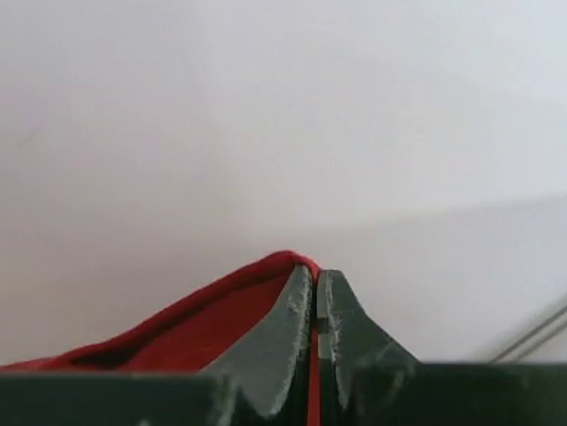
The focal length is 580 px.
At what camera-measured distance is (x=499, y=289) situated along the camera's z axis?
0.832 meters

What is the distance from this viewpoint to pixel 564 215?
0.752m

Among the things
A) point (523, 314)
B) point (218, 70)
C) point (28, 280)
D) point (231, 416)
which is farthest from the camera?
point (523, 314)

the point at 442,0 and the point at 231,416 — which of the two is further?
the point at 442,0

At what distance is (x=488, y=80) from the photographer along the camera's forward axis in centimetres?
57.0

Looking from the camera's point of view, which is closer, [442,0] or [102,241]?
[442,0]

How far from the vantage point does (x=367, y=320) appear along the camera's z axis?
10.3 centimetres

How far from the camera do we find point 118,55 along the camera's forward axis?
18.44 inches

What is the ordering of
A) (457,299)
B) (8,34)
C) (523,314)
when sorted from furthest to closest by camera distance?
(523,314) → (457,299) → (8,34)

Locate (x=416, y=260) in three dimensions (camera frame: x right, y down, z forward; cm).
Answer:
(17.2, 6.1, 73.7)

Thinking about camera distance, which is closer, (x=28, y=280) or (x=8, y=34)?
(x=8, y=34)

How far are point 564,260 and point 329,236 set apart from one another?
0.397m

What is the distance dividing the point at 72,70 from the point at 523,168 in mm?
499

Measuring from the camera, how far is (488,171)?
0.659 m

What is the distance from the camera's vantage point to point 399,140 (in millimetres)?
597

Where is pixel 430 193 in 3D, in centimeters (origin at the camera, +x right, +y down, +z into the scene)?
(17.2, -2.2, 66.1)

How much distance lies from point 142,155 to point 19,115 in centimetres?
10.3

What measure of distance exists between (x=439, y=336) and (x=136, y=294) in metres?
0.472

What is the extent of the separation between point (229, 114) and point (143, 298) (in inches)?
9.89

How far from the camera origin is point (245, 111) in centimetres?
53.1

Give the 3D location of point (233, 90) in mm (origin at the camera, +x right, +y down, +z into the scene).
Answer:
(-43, -108, 513)

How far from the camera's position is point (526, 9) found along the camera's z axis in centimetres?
52.4

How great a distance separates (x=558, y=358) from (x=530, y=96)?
1.623 feet
